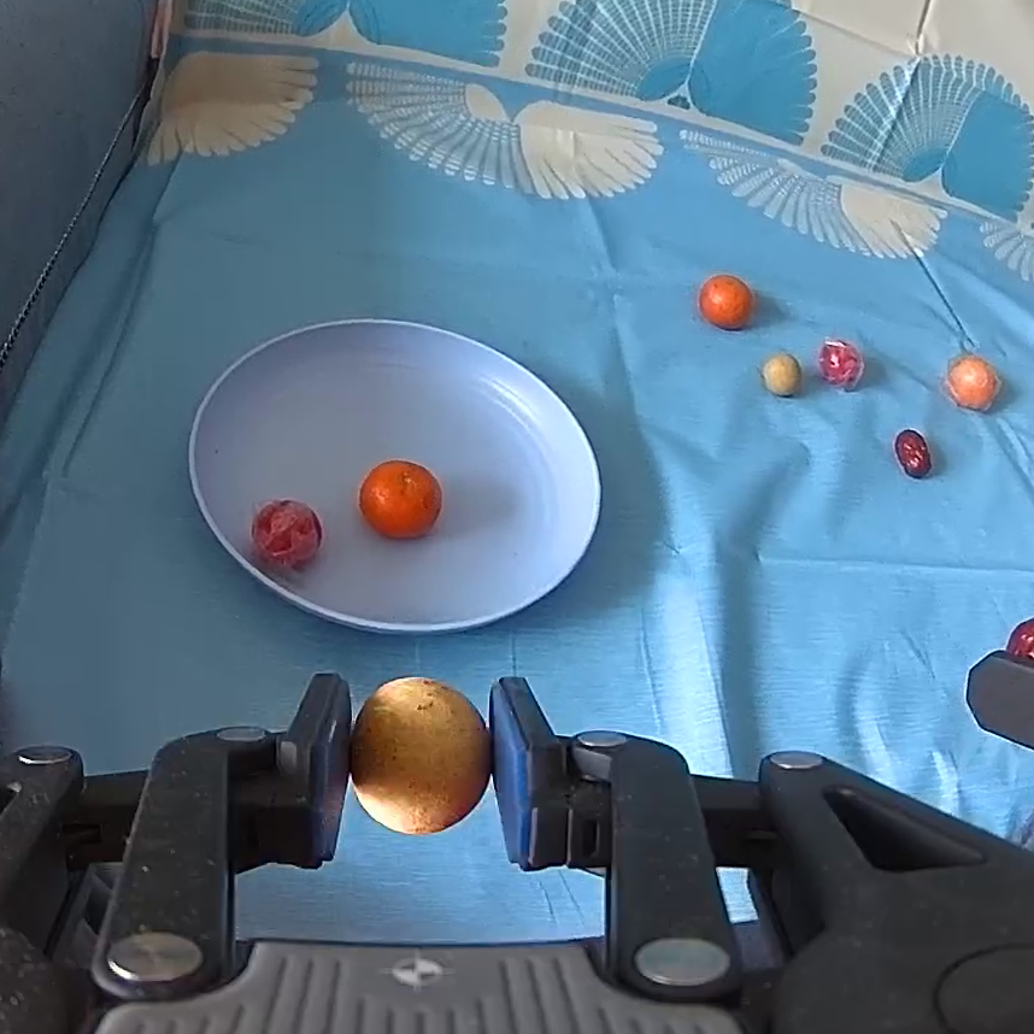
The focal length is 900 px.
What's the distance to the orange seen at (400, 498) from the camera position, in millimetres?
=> 411 millimetres
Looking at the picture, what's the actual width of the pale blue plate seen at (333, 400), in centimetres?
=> 19.9 centimetres
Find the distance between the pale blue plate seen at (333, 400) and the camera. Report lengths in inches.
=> 18.5 inches
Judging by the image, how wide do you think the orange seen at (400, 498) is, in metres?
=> 0.038 metres
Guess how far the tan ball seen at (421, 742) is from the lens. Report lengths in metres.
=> 0.128 metres
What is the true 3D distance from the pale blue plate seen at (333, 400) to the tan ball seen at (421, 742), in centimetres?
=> 35.4 centimetres
